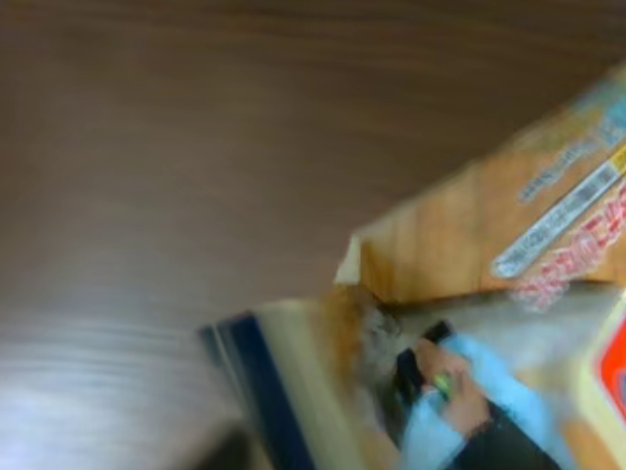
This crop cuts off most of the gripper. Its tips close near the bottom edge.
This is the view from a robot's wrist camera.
the packet near <589, 344> approach depth from the gripper tips: 9.0 centimetres.
the packet near <589, 344> left-right offset from the fingertips: 7.5 centimetres right.
